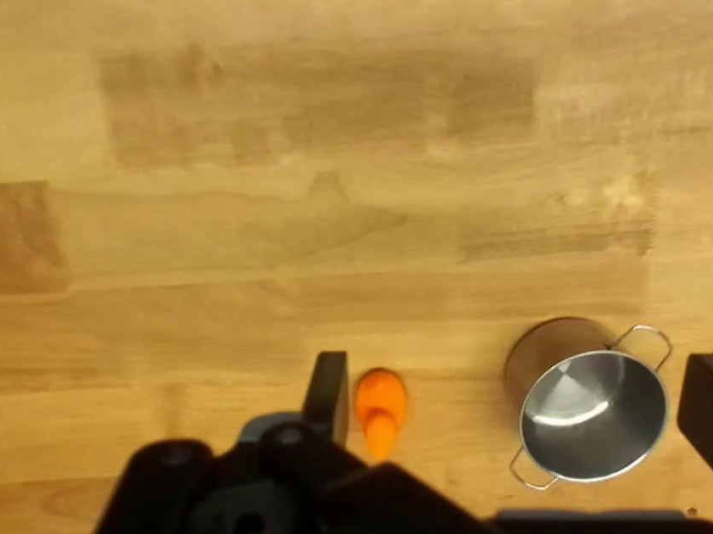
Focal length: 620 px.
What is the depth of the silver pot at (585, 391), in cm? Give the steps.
Actual span ~ 10.8 cm
Edges: (586, 319), (595, 481)
Apparent span = sqrt((595 - 586)**2 + (481 - 319)**2) = 162 px
Distance from the camera = focal length * actual span / apparent span = 620 * 10.8 / 162 = 41.3 cm
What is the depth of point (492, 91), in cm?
38.7
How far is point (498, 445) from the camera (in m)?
0.475
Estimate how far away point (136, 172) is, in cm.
40.2
